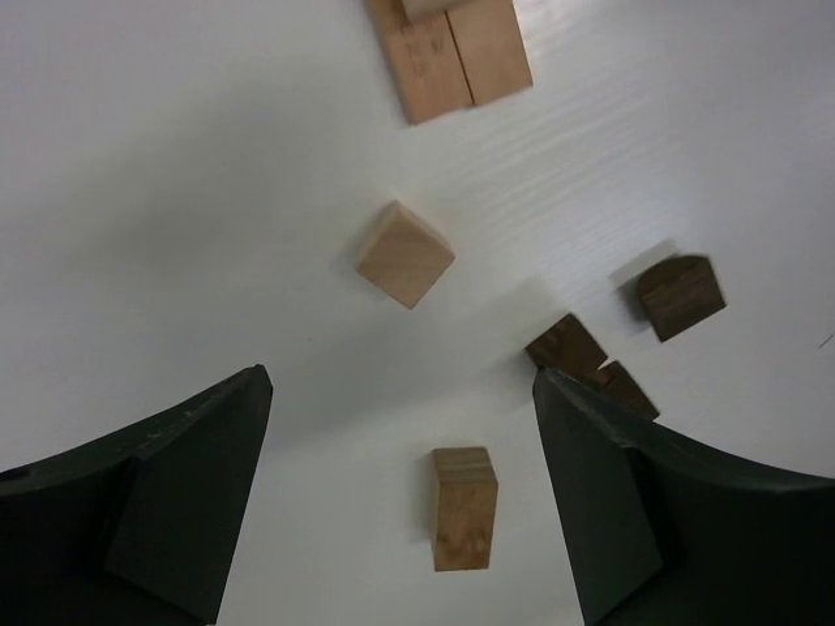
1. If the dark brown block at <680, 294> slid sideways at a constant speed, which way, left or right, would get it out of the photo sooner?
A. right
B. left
A
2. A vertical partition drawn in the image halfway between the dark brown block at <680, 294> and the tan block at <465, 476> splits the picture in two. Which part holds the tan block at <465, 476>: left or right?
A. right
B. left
B
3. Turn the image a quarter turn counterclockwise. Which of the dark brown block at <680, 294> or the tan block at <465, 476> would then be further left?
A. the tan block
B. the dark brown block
B
